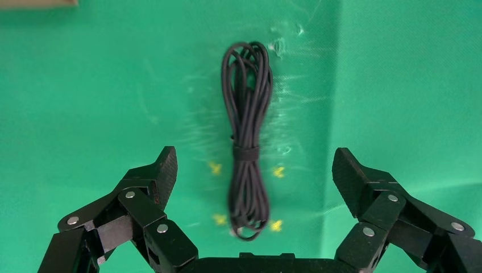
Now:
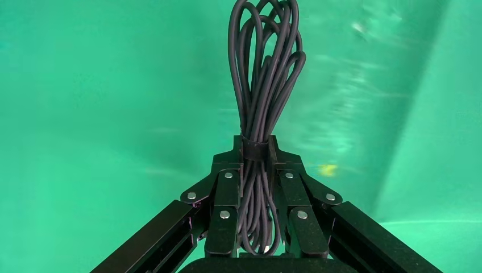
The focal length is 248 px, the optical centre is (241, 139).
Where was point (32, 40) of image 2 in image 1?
out of view
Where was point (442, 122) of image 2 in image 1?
[363, 113]
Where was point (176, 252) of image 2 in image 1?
on the gripper
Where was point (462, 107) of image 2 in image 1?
[377, 97]
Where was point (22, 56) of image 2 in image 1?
out of view
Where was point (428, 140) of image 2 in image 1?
[355, 130]
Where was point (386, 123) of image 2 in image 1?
[316, 123]
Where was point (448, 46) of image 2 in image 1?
[351, 48]
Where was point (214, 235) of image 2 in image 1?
on the gripper
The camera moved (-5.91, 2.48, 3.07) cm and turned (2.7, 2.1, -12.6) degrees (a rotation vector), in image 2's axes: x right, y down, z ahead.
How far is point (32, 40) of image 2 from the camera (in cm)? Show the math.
Match in image 1: out of view, so can't triangulate
Estimated depth ≈ 24.2 cm
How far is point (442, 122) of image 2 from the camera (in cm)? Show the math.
Match in image 1: (363, 113)
Lens distortion: small
With the camera's turn undone = (363, 113) rotated by (-2.7, -2.1, 12.6) degrees = (353, 151)
Parallax in x = 353 − 442 = -89 px
Pixels from centre = 353 − 241 = 112 px
Depth = (focal length × move right − pixels from centre × move ahead) ÷ parallax = (248 × (-5.91) − 112 × 3.07) ÷ (-89) = (-1465.68 − 343.84) ÷ (-89) = -1809.52 ÷ (-89) = 20.3 cm
